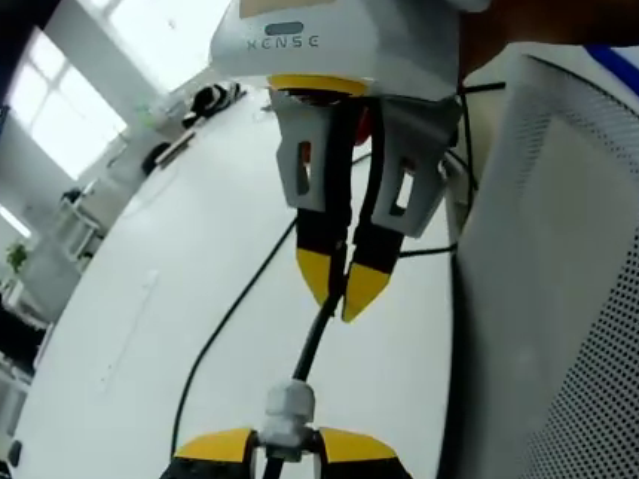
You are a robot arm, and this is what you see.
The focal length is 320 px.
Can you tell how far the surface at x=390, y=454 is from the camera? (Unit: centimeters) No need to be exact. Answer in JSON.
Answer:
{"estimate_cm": 7}
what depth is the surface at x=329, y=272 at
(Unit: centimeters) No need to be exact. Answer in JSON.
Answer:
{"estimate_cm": 16}
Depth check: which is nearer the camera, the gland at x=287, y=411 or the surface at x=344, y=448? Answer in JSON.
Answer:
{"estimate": "surface at x=344, y=448"}
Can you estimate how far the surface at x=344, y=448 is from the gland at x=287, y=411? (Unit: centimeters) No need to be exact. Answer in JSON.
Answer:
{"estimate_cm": 3}
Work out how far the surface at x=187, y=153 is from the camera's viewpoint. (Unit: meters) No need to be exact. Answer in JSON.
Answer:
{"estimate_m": 1.13}
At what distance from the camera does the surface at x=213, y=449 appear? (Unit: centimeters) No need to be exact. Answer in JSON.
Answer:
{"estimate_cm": 7}
